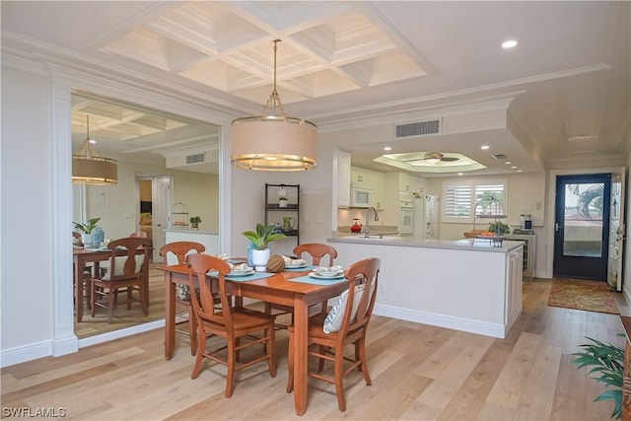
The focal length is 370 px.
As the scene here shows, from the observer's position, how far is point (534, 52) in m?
2.77

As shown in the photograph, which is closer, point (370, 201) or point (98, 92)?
point (98, 92)

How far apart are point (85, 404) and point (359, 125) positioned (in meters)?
3.86

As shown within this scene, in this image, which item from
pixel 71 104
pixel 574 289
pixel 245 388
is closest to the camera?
pixel 245 388

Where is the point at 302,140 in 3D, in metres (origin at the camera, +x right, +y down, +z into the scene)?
(-0.10, -0.52, 2.71)

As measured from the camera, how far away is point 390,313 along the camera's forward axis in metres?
4.49

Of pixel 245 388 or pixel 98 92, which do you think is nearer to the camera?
pixel 245 388

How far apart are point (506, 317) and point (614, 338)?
3.67 ft

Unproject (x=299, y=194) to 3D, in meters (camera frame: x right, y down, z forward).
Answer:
(-0.23, -0.22, 5.23)

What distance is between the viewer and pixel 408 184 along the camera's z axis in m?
7.72

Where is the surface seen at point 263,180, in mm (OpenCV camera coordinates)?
(-720, -411, 5129)

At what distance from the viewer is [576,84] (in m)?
3.34

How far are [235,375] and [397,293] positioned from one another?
2.33m

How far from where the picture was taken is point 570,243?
290 inches

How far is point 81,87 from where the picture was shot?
329 centimetres

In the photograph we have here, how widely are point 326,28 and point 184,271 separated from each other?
7.23ft

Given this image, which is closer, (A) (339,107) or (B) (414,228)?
(A) (339,107)

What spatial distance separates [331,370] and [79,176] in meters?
2.82

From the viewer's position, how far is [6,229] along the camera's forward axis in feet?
9.52

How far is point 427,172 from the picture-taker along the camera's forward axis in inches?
314

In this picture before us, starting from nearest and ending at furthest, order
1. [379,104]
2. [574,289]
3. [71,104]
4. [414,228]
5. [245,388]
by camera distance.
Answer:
[245,388] → [71,104] → [379,104] → [574,289] → [414,228]

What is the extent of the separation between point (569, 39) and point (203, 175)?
12.5 feet

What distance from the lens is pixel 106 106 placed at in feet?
11.8
